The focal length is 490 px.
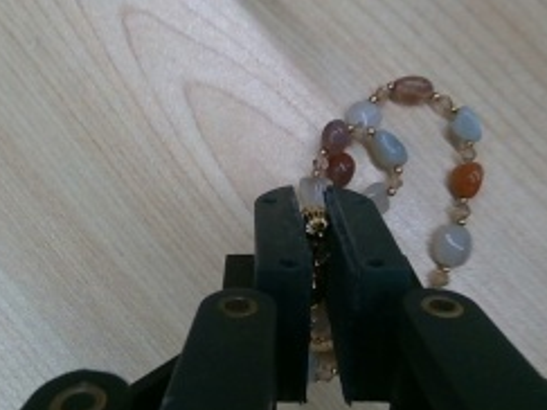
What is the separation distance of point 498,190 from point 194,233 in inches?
3.24

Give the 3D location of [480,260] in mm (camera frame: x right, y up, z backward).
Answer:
(55, -15, -130)

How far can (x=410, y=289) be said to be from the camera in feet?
0.26

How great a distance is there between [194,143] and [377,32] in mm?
59

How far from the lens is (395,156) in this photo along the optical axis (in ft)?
0.43

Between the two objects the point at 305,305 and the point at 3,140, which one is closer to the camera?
the point at 305,305

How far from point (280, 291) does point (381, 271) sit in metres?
0.02

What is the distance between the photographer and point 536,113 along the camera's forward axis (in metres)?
0.13

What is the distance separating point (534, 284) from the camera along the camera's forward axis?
13.0 centimetres

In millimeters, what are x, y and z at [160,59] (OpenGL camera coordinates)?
(-31, 40, -135)

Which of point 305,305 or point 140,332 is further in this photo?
point 140,332

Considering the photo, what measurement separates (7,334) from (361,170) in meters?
0.10

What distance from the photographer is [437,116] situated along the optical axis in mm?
133

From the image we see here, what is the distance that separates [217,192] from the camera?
5.20 inches

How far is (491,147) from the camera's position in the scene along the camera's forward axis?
132 millimetres

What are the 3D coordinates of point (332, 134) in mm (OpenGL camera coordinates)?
(16, 19, -132)

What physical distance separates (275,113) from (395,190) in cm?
3.8

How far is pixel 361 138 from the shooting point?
13.3cm

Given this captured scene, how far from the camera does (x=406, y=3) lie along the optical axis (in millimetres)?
135

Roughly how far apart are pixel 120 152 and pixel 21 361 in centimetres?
6.2

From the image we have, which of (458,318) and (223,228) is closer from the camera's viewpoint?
(458,318)
